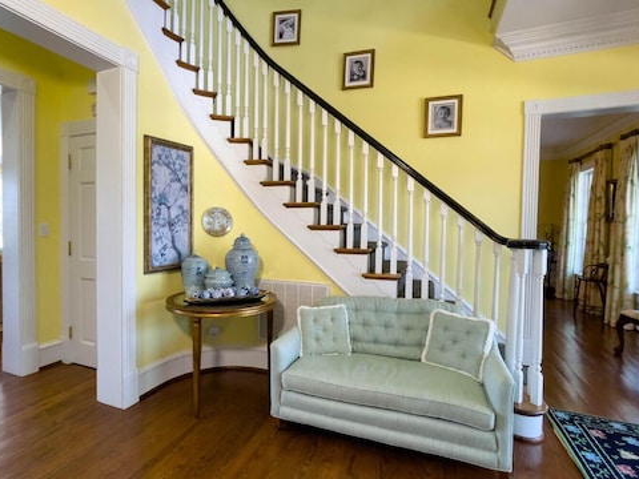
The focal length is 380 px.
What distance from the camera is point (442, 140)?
3720 millimetres

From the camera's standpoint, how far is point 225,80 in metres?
3.34

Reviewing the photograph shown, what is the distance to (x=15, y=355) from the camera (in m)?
2.87

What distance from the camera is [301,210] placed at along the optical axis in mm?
3054

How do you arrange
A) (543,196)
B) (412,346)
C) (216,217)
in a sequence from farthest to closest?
1. (543,196)
2. (216,217)
3. (412,346)

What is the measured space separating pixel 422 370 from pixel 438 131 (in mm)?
2332

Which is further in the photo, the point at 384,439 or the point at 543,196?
the point at 543,196

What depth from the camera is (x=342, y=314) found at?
8.63 ft

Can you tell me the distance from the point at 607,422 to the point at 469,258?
4.88 feet

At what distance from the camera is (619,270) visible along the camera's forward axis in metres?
5.21

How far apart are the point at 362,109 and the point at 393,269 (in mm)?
1839

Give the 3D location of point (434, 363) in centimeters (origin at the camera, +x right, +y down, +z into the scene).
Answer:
(70, 77, 244)

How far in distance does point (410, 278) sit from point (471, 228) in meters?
1.17

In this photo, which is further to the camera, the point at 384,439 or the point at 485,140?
the point at 485,140

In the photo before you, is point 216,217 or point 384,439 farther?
point 216,217

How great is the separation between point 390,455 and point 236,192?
7.21 ft

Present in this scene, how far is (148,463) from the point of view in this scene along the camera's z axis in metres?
1.92

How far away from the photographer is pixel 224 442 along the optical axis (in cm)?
216

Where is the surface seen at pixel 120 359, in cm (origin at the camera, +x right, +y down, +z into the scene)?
(-135, 81, 243)

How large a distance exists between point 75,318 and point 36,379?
548mm

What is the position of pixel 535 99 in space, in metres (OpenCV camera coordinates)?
(1.85, -1.22, 3.49)

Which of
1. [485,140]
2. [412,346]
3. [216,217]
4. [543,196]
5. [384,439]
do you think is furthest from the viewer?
[543,196]

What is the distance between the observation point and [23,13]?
69.4 inches
